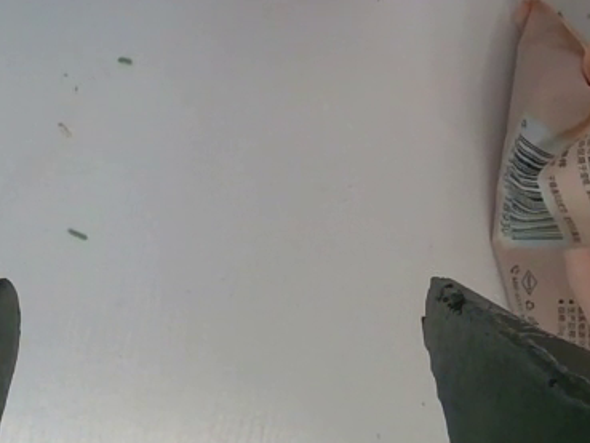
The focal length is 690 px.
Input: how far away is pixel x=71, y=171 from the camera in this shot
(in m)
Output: 0.261 m
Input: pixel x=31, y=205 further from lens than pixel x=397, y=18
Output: Nope
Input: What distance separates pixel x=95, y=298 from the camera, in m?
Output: 0.271 m
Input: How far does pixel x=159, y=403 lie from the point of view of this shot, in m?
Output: 0.288 m
